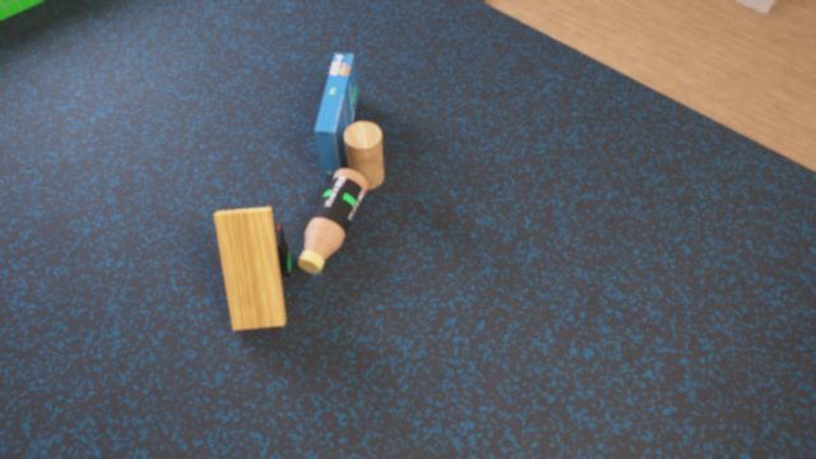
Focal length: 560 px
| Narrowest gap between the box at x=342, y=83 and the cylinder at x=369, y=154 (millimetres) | 11 |
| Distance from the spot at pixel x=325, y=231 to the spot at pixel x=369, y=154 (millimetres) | 121 |
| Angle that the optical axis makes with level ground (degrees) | 55 |
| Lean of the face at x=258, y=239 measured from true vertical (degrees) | 40 |
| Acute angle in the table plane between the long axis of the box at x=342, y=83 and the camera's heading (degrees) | 5 |
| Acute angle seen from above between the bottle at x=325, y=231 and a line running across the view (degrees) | 72 |
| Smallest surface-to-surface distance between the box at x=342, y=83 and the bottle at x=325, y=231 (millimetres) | 23 |
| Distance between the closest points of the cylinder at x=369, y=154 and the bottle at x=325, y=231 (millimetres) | 8 |
